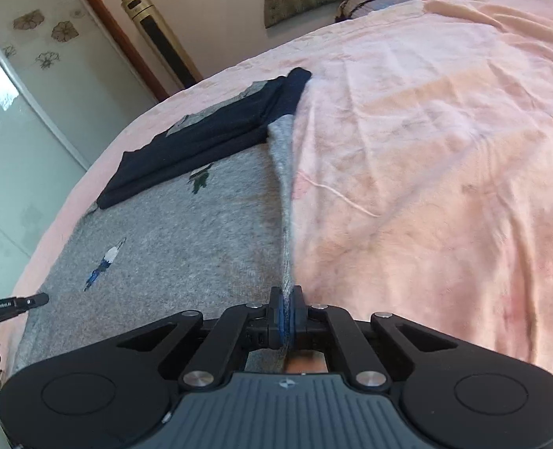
Estimate depth: the point at column 431, row 233. I need it in centimetres. Digits only.
13.9

Between the point at column 97, row 303 and the point at column 437, row 111, how far is it? I need it in centimetres. Digits only.
36.2

Estimate how far from the lens the point at column 503, row 63 is. I need it in centimetres. Digits only.
19.7

the depth at the point at column 485, row 224? I need it in centimetres. Digits only.
12.3

What's the distance from my viewpoint to the point at column 97, row 303? I need it in centimetres. Digits only.
25.1

